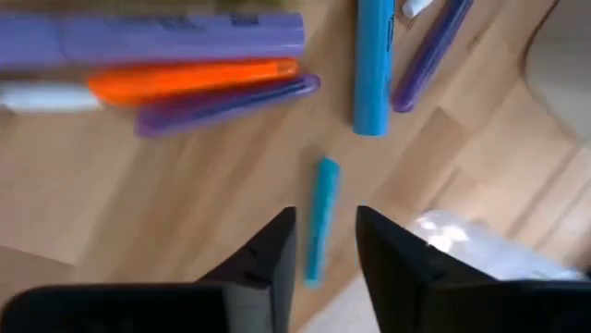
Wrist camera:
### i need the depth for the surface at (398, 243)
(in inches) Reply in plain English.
Relative to the camera, the surface at (398, 243) sits at a depth of 3.0 inches.

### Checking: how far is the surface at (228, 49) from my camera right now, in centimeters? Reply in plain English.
The camera sees the surface at (228, 49) at a depth of 12.1 centimeters.

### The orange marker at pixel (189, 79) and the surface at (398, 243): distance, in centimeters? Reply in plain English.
The vector from the orange marker at pixel (189, 79) to the surface at (398, 243) has a length of 10.2 centimeters.

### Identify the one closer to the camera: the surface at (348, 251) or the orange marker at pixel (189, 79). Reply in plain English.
Looking at the surface at (348, 251) and the orange marker at pixel (189, 79), what sits nearer the lens is the orange marker at pixel (189, 79).

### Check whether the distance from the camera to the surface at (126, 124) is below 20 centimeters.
yes

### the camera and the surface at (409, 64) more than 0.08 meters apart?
yes

